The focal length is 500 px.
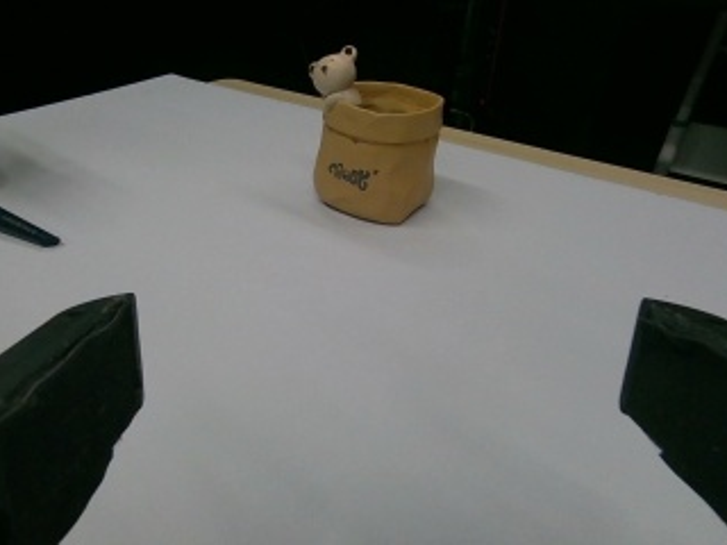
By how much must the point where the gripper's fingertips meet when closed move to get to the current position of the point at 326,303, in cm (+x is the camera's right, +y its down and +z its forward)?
(-2.2, 1.0, 15.6)

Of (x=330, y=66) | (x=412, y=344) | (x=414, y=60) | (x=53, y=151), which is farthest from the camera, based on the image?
(x=414, y=60)

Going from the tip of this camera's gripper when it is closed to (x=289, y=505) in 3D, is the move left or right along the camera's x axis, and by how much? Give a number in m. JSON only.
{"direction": "left", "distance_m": 0.028}

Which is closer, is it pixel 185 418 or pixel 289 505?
pixel 289 505

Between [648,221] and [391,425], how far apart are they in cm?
25.6

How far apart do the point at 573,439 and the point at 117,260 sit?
0.265 m

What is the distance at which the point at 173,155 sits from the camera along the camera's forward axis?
43.3cm

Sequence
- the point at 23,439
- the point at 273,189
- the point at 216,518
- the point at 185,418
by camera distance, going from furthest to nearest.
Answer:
the point at 273,189 > the point at 185,418 > the point at 216,518 > the point at 23,439

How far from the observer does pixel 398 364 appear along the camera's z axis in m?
0.233

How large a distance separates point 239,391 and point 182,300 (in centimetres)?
7.7

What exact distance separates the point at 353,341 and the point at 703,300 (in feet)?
0.633

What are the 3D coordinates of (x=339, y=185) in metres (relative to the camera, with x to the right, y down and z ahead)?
(-0.017, -0.060, 0.337)

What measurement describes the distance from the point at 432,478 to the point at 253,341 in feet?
0.350

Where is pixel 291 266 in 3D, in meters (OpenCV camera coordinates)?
(-0.044, -0.003, 0.297)

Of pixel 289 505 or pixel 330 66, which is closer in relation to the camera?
pixel 289 505

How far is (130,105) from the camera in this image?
54.9 cm

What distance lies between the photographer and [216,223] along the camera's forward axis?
1.100ft

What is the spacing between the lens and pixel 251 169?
413mm

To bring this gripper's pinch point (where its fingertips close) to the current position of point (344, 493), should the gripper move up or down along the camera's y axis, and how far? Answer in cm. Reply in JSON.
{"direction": "down", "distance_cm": 7.4}

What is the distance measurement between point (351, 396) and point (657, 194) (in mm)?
311

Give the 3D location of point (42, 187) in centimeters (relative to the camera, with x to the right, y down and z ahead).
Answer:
(-25.6, -6.8, 37.6)

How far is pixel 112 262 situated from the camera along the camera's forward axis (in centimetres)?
29.4

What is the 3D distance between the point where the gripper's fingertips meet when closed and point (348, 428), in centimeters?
10.6

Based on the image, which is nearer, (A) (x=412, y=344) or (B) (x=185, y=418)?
(B) (x=185, y=418)

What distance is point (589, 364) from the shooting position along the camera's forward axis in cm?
23.6

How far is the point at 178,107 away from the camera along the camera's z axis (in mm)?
546

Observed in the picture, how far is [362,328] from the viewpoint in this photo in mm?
253
